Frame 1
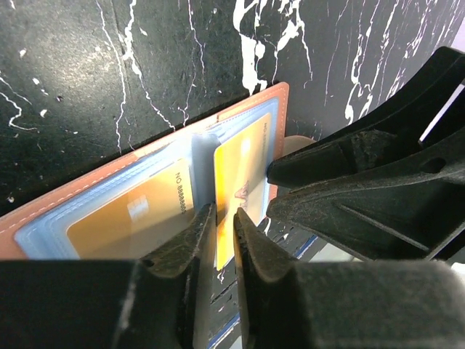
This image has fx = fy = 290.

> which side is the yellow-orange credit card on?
Left.
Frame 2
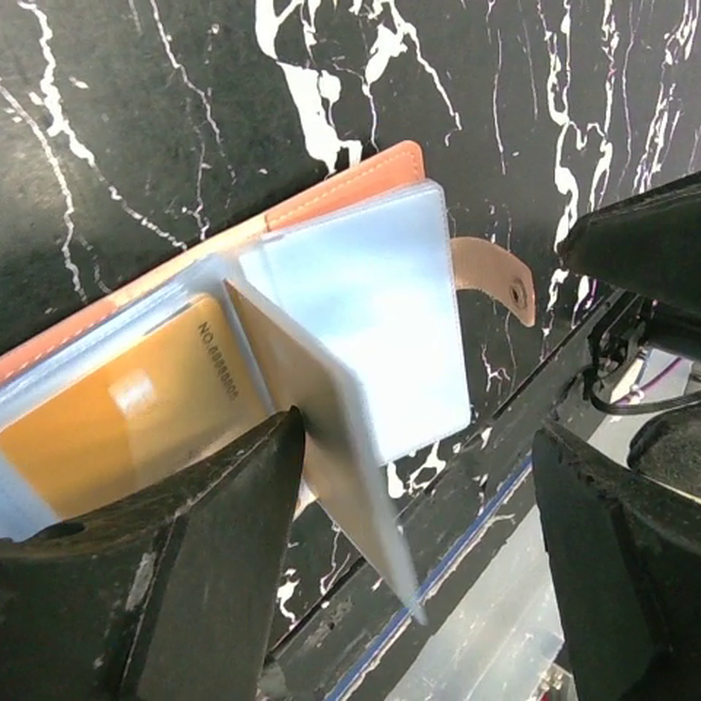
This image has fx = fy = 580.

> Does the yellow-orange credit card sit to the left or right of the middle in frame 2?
Left.
